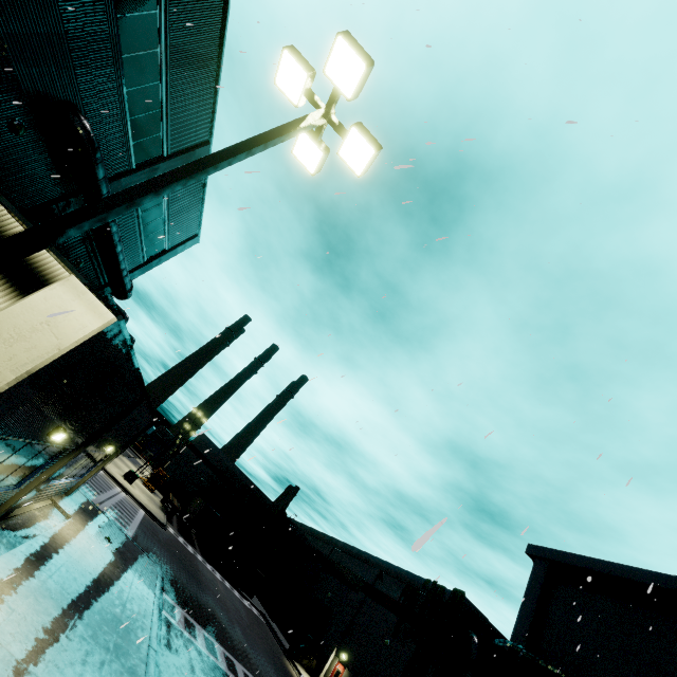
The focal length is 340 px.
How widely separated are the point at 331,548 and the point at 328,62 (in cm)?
4845

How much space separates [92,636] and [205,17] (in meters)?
19.3

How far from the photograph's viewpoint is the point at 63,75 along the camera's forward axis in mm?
9977

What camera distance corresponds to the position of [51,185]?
41.0 ft

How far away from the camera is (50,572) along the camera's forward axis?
9.77m

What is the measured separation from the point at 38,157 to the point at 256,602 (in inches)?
1902

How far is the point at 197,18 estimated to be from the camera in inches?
456

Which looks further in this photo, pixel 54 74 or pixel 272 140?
pixel 54 74

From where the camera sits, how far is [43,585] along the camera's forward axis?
29.6ft

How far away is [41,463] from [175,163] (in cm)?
1353

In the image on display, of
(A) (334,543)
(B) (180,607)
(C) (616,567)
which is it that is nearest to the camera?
(B) (180,607)

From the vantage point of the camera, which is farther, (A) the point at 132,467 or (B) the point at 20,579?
(A) the point at 132,467

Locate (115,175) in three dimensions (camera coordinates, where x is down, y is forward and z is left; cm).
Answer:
(-691, 1430, 941)

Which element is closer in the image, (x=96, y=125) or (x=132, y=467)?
(x=96, y=125)

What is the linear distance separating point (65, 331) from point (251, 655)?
83.7 ft

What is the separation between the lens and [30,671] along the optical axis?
6.43 meters

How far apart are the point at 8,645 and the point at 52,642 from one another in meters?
1.32

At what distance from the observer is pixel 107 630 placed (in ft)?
31.7

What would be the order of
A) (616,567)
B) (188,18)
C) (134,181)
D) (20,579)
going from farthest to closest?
(616,567) > (134,181) > (188,18) > (20,579)

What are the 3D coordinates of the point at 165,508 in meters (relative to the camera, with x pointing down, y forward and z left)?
(22.48, 44.81, 22.90)

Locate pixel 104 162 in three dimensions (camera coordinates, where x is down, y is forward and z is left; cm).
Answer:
(-632, 1215, 841)

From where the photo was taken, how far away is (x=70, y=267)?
529cm

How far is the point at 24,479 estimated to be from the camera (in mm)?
9812
